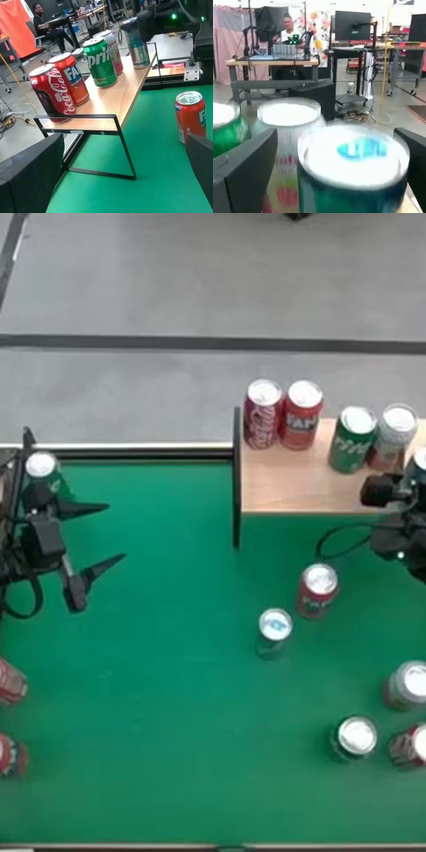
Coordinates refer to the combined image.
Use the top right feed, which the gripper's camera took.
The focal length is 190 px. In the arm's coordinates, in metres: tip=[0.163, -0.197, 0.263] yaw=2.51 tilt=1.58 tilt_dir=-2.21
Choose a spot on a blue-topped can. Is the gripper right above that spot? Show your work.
Blue-topped can: at (353, 165)
Going straight down, the gripper lands at: (340, 137)
Error right in the picture ≈ 0.002 m
Error up in the picture ≈ -0.032 m
Picture right, in the arm's axes = (cos(yaw), sin(yaw)) = (cos(2.51), sin(2.51)) = (-0.807, 0.590)
Picture up, in the arm's axes = (-sin(yaw), cos(yaw)) = (-0.590, -0.807)
Move = error right * picture right + error up * picture up = 0.002 * (-0.807, 0.590) + (-0.032) * (-0.590, -0.807) = (0.017, 0.027) m
New position = tip + move = (0.163, -0.197) + (0.017, 0.027) = (0.180, -0.170) m
Length of the move = sqrt(0.017^2 + 0.027^2) = 0.032 m
Lined up (within 0.02 m)? 0.032 >= 0.02, so no
